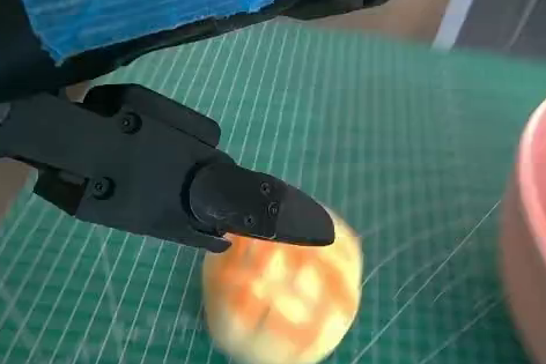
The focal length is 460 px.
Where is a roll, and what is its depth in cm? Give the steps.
Location: (280, 306)
Edge pixels: (206, 320), (361, 280)
Size in the image = sqrt((361 - 206)^2 + (320 - 280)^2) = 160 px
Physical size ≈ 6.9 cm
Distance = focal length * physical size / size in the image = 460 * 6.9 / 160 = 19.8 cm
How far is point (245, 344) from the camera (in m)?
0.184
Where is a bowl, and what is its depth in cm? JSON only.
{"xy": [539, 229], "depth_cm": 15.8}
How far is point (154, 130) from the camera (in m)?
0.087
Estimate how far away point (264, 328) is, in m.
0.182
